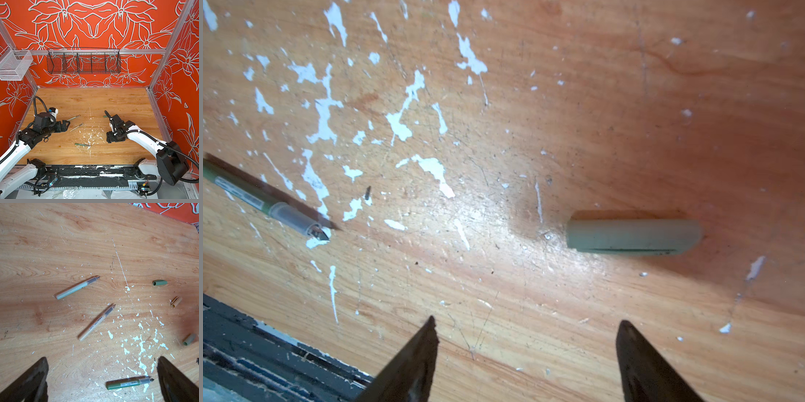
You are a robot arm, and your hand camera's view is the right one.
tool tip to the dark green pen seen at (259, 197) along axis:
9 cm
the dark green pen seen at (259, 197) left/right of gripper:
left
